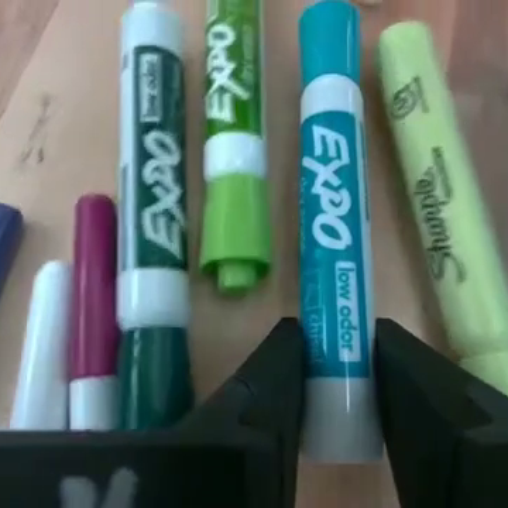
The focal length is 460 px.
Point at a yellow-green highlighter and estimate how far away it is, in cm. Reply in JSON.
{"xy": [455, 232], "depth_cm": 11.2}
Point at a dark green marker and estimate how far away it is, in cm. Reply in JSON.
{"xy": [153, 212], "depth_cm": 10.9}
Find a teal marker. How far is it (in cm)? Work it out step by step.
Pixel: (329, 212)
Edges: (299, 232), (368, 231)
Size in the image = sqrt((368 - 299)**2 + (232 - 231)**2) = 69 px
True size ~ 1.6 cm
Distance = focal length * true size / size in the image = 460 * 1.6 / 69 = 10.7 cm
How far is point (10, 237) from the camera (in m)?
0.118
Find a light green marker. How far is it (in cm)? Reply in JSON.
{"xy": [229, 155], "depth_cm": 11.4}
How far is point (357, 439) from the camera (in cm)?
9.1
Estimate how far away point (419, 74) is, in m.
0.126
